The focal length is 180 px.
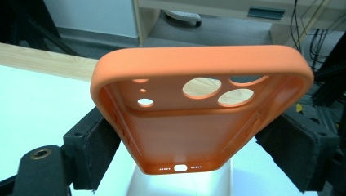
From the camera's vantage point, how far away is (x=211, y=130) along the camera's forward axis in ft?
0.316

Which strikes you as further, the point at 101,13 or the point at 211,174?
the point at 101,13

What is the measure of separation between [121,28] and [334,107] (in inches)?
62.92

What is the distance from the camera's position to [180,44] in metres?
1.540

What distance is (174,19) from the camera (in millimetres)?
1822

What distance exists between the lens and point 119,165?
0.874 feet

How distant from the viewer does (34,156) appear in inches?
2.36

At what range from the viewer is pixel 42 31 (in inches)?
51.66

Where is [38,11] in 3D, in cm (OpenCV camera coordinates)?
(-95.4, -61.2, 125.3)

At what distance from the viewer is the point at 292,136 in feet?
0.241

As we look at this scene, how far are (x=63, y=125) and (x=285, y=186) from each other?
0.366 m

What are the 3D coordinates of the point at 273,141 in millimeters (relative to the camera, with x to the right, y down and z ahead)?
(48, 21, 85)

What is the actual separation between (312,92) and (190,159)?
140.1cm

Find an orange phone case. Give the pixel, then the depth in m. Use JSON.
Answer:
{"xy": [196, 110], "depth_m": 0.081}

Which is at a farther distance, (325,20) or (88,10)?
(88,10)

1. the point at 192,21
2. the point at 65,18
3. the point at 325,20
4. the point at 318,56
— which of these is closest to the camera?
the point at 325,20

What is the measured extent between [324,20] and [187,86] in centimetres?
120.1

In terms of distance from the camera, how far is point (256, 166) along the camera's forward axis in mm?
266
